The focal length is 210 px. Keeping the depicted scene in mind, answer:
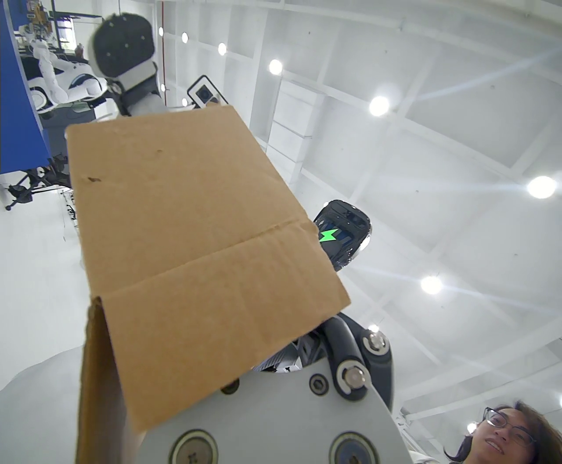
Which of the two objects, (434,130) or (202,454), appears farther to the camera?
(434,130)

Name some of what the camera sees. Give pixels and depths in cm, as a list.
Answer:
- carton (189, 246): 6.9 cm

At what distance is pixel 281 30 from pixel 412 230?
5418 millimetres

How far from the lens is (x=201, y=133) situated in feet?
0.328

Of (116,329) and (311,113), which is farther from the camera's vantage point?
(311,113)

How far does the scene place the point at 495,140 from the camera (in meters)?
3.239

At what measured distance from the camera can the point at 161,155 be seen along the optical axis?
0.088 meters

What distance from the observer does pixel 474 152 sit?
3.441 m

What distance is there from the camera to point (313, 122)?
485.4 cm

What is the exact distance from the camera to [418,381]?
14.578ft

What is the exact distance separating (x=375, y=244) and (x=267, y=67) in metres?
5.020

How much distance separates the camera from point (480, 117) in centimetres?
327.3

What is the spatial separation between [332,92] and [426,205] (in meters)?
3.133

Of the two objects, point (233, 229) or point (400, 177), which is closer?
point (233, 229)

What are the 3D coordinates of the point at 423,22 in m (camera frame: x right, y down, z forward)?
(2.599, -3.724, 3.231)

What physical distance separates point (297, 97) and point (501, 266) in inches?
211.43

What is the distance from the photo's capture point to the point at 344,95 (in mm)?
4396

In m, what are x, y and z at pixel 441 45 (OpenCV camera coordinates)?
(2.873, -3.294, 3.229)
